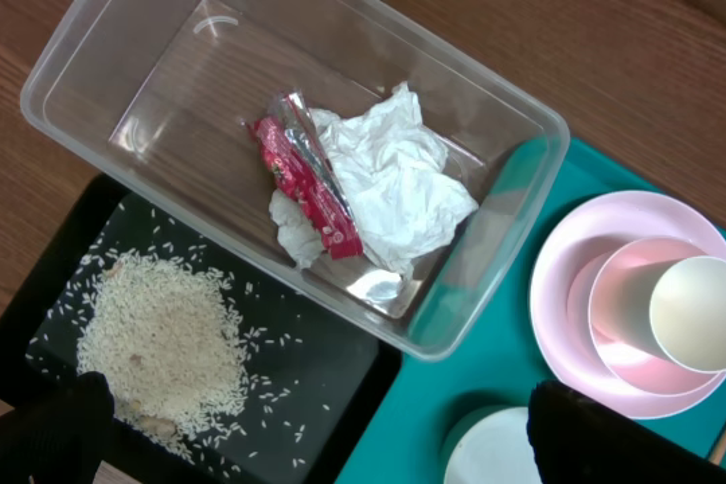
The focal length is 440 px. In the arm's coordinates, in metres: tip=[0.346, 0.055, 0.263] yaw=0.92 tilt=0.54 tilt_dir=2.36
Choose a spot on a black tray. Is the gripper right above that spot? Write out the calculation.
Black tray: at (343, 365)
Going straight down, the gripper lands at: (297, 309)
Offset right in the picture ≈ 0.039 m
Offset up in the picture ≈ -0.046 m
Picture right, in the arm's axes = (cos(yaw), sin(yaw)) = (cos(0.92), sin(0.92)) = (0.606, 0.796)
Picture up, in the arm's axes = (-sin(yaw), cos(yaw)) = (-0.796, 0.606)
Move = offset right × picture right + offset up × picture up = 0.039 × (0.606, 0.796) + (-0.046) × (-0.796, 0.606) = (0.060, 0.003) m
Goal = tip + move = (0.346, 0.055) + (0.060, 0.003) = (0.406, 0.058) m
Length of the move = √(0.060² + 0.003²) = 0.060 m
Lined up (within 0.02 m)? 0.060 ≥ 0.02, so no
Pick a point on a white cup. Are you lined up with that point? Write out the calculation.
White cup: at (680, 308)
Going straight down, the gripper lands at: (297, 309)
Offset right in the picture ≈ 0.250 m
Offset up in the picture ≈ 0.008 m
Picture right, in the arm's axes = (cos(yaw), sin(yaw)) = (cos(0.92), sin(0.92)) = (0.606, 0.796)
Picture up, in the arm's axes = (-sin(yaw), cos(yaw)) = (-0.796, 0.606)
Move = offset right × picture right + offset up × picture up = 0.250 × (0.606, 0.796) + 0.008 × (-0.796, 0.606) = (0.145, 0.204) m
Goal = tip + move = (0.346, 0.055) + (0.145, 0.204) = (0.491, 0.259) m
Length of the move = √(0.145² + 0.204²) = 0.250 m
Lined up (within 0.02 m)? 0.250 ≥ 0.02, so no
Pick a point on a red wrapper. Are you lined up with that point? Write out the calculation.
Red wrapper: at (292, 155)
Going straight down, the gripper lands at: (297, 309)
Offset right in the picture ≈ -0.006 m
Offset up in the picture ≈ 0.117 m
Picture right, in the arm's axes = (cos(yaw), sin(yaw)) = (cos(0.92), sin(0.92)) = (0.606, 0.796)
Picture up, in the arm's axes = (-sin(yaw), cos(yaw)) = (-0.796, 0.606)
Move = offset right × picture right + offset up × picture up = -0.006 × (0.606, 0.796) + 0.117 × (-0.796, 0.606) = (-0.097, 0.066) m
Goal = tip + move = (0.346, 0.055) + (-0.097, 0.066) = (0.249, 0.121) m
Length of the move = √((-0.097)² + 0.066²) = 0.117 m
Lined up (within 0.02 m)? 0.117 ≥ 0.02, so no
